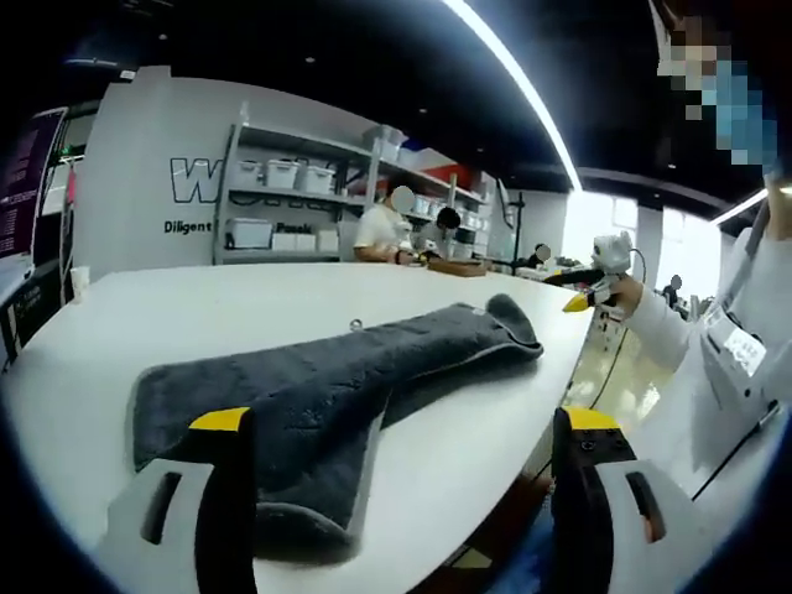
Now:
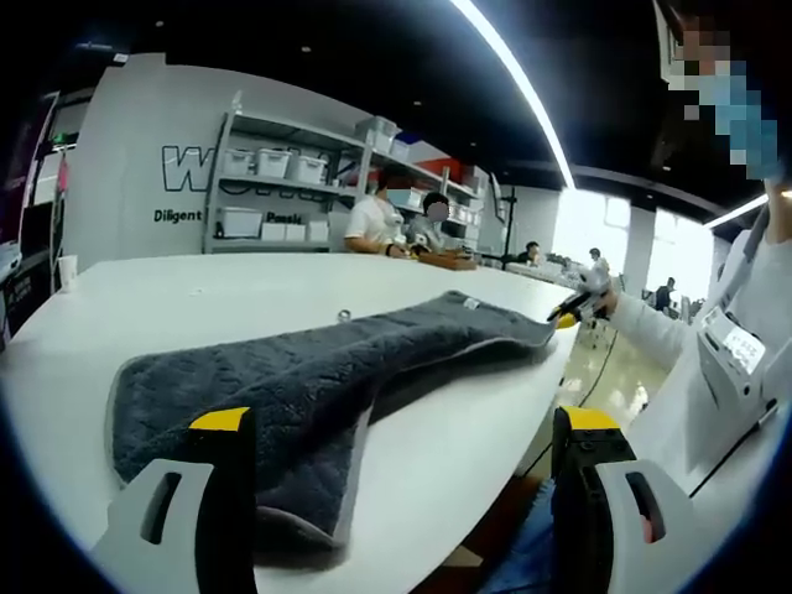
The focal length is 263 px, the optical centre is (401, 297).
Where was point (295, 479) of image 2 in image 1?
[311, 478]
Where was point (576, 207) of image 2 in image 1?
[583, 209]
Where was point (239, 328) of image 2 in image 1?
[254, 338]
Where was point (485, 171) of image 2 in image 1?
[492, 176]
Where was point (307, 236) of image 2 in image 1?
[317, 246]
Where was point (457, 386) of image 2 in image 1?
[466, 392]
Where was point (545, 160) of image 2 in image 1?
[551, 163]
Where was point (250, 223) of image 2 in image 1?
[260, 233]
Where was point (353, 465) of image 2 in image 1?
[366, 467]
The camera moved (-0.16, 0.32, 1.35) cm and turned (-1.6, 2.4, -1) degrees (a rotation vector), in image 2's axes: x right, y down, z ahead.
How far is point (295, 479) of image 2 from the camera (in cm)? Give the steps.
Match in image 1: (311, 478)
Lens distortion: too large to triangulate
Depth ≈ 12.9 cm
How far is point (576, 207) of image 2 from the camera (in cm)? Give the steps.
Match in image 1: (583, 209)
Lens distortion: too large to triangulate
Depth ≈ 491.5 cm
